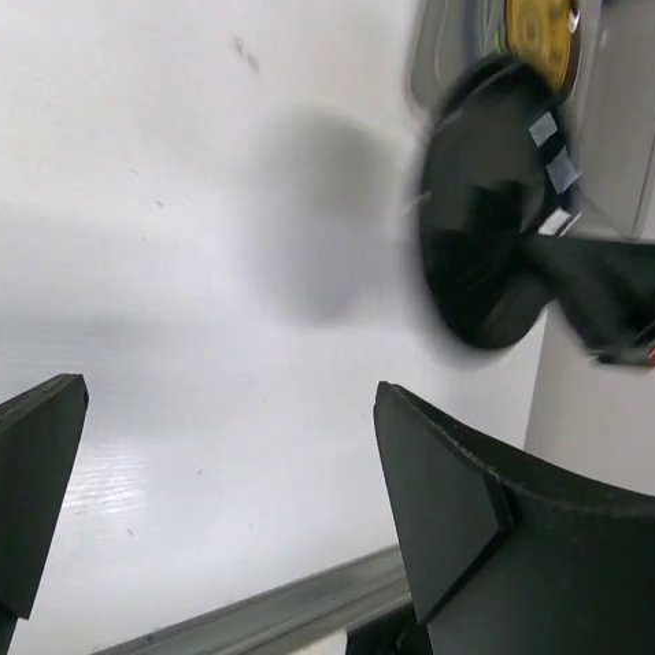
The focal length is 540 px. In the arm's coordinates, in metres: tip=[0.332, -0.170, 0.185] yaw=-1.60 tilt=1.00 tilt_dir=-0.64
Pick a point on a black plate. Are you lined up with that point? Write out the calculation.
Black plate: at (487, 192)
Spot straight below the gripper: (20, 332)
Gap right in the image ≈ 0.198 m
Gap up in the image ≈ 0.074 m
Image right, in the arm's axes = (cos(yaw), sin(yaw)) = (cos(-1.60), sin(-1.60)) = (-0.029, -1.000)
Image up, in the arm's axes = (-sin(yaw), cos(yaw)) = (1.000, -0.029)
Move = gap right × image right + gap up × image up = 0.198 × (-0.029, -1.000) + 0.074 × (1.000, -0.029) = (0.068, -0.200) m
Goal = tip + move = (0.332, -0.170) + (0.068, -0.200) = (0.400, -0.370) m
Length of the move = √(0.068² + (-0.200)²) = 0.211 m
Lined up (within 0.02 m)? 0.211 ≥ 0.02, so no
